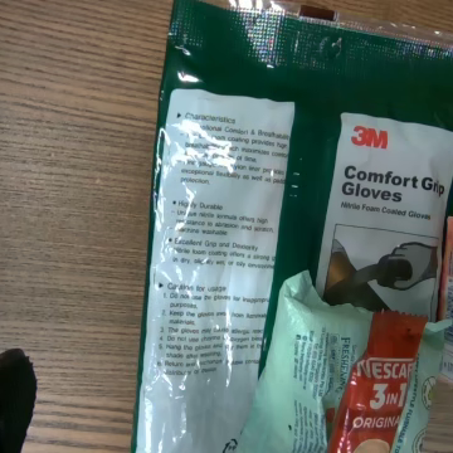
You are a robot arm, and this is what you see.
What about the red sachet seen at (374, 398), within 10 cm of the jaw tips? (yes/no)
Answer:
yes
